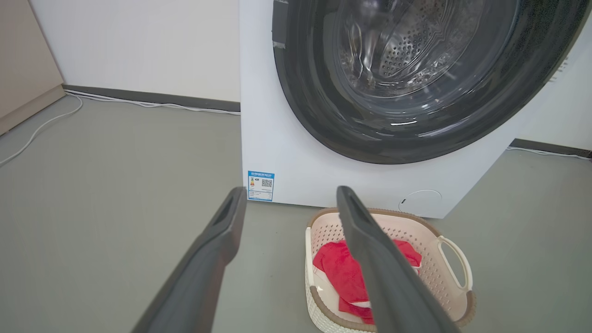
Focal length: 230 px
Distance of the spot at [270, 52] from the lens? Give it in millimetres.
401 millimetres
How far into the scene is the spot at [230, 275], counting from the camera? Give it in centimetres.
52.2 centimetres
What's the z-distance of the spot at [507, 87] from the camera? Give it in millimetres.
431 millimetres
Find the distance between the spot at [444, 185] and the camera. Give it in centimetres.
61.1 centimetres
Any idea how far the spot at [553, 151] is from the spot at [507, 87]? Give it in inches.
53.7 inches
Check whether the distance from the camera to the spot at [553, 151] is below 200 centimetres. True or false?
True
